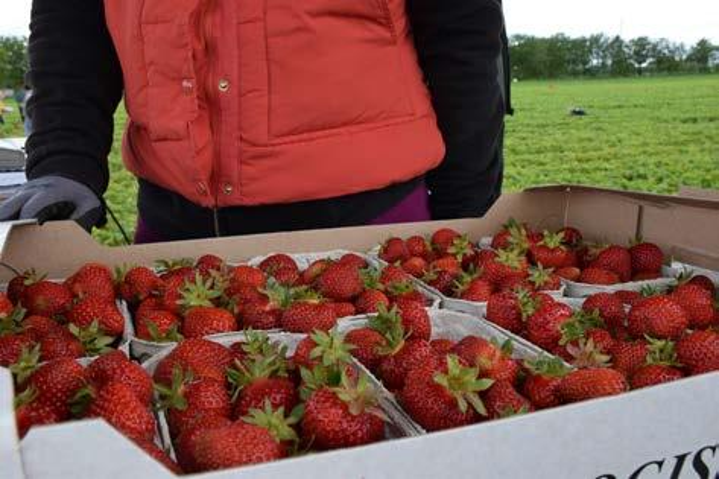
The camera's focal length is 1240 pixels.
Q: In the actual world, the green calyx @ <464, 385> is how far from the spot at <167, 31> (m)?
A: roughly 0.360 m
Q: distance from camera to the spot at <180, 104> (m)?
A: roughly 0.854 m
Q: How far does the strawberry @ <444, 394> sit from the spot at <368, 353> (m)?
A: roughly 0.084 m
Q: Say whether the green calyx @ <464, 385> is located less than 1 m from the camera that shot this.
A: yes
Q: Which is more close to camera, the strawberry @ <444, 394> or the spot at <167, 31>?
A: the strawberry @ <444, 394>
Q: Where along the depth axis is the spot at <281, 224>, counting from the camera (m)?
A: roughly 0.914 m
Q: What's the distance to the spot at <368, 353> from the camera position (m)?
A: roughly 0.691 m
